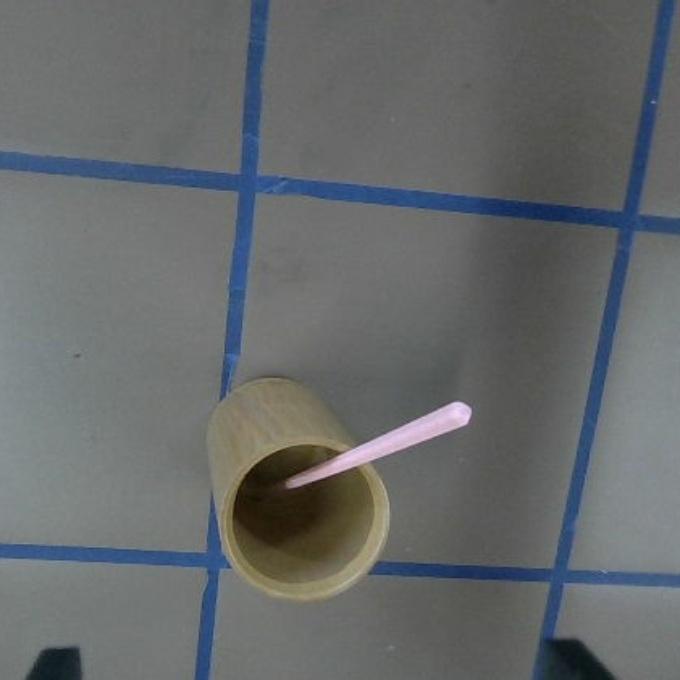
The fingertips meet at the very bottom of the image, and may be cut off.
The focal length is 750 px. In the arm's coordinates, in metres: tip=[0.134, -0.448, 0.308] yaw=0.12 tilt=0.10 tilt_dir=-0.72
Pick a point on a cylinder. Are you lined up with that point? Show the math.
Cylinder: at (299, 514)
Where the gripper would land: (249, 441)
Gap right in the image ≈ 0.033 m
Gap up in the image ≈ -0.060 m
Image right, in the arm's axes = (cos(yaw), sin(yaw)) = (cos(0.12), sin(0.12)) = (0.993, 0.120)
Image up, in the arm's axes = (-sin(yaw), cos(yaw)) = (-0.120, 0.993)
Move = gap right · image right + gap up · image up = 0.033 · (0.993, 0.120) + (-0.060) · (-0.120, 0.993) = (0.040, -0.056) m
Target = tip + move = (0.134, -0.448) + (0.040, -0.056) = (0.174, -0.504) m
Length of the move = √(0.040² + (-0.056)²) = 0.069 m
Lined up (within 0.02 m)? 0.069 ≥ 0.02, so no
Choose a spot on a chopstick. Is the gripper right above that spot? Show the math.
Chopstick: at (377, 446)
Where the gripper would land: (249, 441)
Gap right in the image ≈ 0.050 m
Gap up in the image ≈ 0.009 m
Image right, in the arm's axes = (cos(yaw), sin(yaw)) = (cos(0.12), sin(0.12)) = (0.993, 0.120)
Image up, in the arm's axes = (-sin(yaw), cos(yaw)) = (-0.120, 0.993)
Move = gap right · image right + gap up · image up = 0.050 · (0.993, 0.120) + 0.009 · (-0.120, 0.993) = (0.049, 0.015) m
Target = tip + move = (0.134, -0.448) + (0.049, 0.015) = (0.183, -0.433) m
Length of the move = √(0.049² + 0.015²) = 0.051 m
Lined up (within 0.02 m)? 0.051 ≥ 0.02, so no
